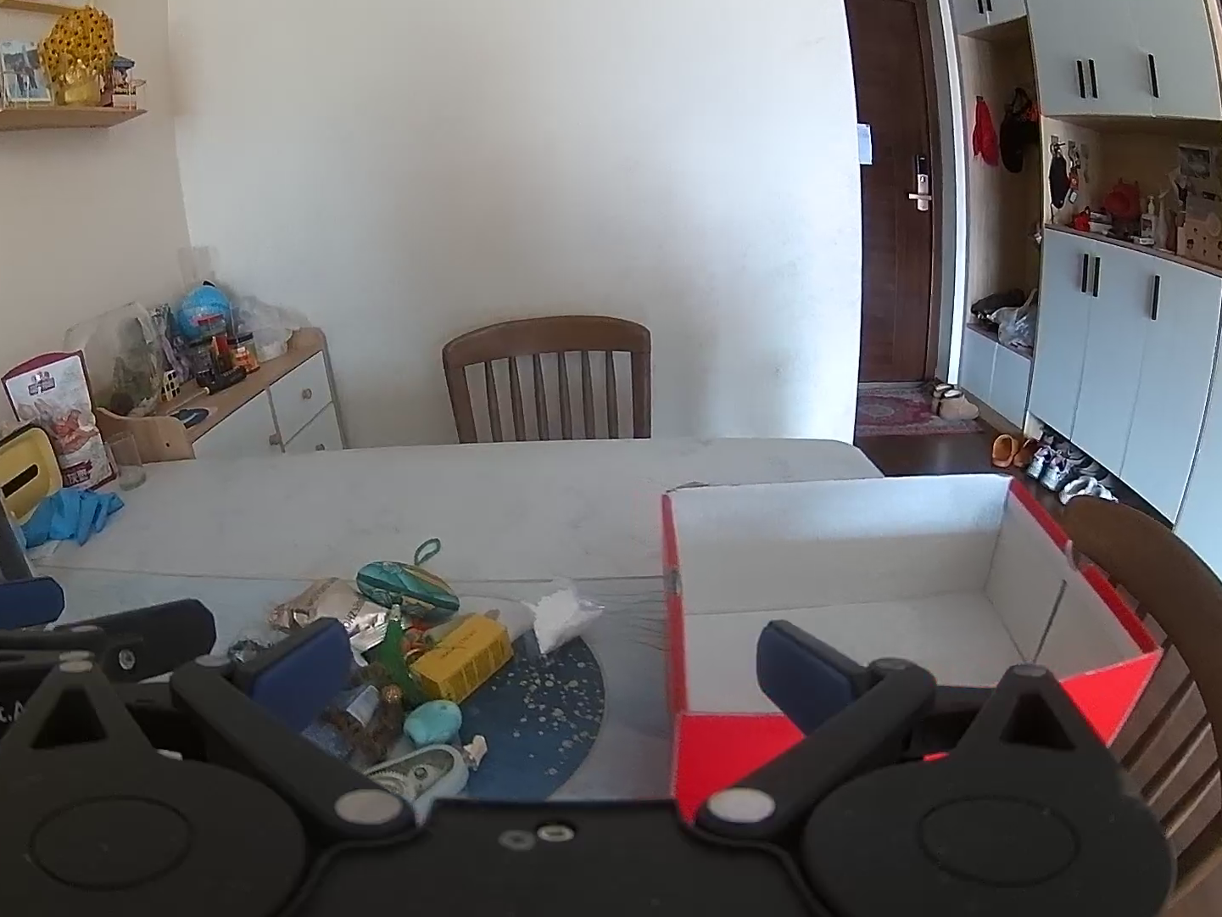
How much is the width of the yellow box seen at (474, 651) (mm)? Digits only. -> 41
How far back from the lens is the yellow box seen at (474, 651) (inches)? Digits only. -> 16.7
